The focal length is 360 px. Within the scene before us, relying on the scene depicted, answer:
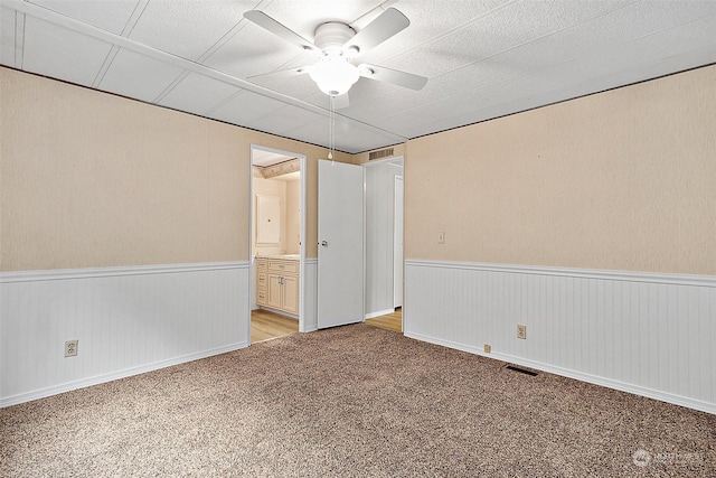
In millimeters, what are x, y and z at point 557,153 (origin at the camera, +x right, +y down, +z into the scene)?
(1702, -725, 3035)

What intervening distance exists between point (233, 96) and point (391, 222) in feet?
10.0

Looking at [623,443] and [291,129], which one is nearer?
[623,443]

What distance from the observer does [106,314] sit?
283 cm

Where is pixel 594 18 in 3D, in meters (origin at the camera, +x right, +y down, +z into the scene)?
(1.23, -1.15, 1.86)

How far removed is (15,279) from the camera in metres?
2.44

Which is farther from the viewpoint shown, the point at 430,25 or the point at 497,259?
the point at 497,259

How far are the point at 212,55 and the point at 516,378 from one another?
3.26 meters

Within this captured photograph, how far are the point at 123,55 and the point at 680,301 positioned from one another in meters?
4.04

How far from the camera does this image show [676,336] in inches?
97.6

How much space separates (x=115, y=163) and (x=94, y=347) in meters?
1.46

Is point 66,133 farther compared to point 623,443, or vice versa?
point 66,133

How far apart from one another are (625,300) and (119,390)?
152 inches

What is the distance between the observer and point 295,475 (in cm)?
170

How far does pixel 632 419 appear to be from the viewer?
89.0 inches

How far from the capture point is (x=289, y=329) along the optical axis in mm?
4406

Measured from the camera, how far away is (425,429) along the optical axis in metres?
2.12

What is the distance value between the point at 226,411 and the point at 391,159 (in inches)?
129

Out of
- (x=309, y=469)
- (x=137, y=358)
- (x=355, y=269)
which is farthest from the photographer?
(x=355, y=269)

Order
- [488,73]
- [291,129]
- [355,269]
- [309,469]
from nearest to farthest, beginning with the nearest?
[309,469] → [488,73] → [291,129] → [355,269]

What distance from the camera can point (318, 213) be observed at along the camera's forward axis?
4363 millimetres

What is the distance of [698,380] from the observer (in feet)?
7.85

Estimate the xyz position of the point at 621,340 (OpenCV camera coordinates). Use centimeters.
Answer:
(200, 77, 270)
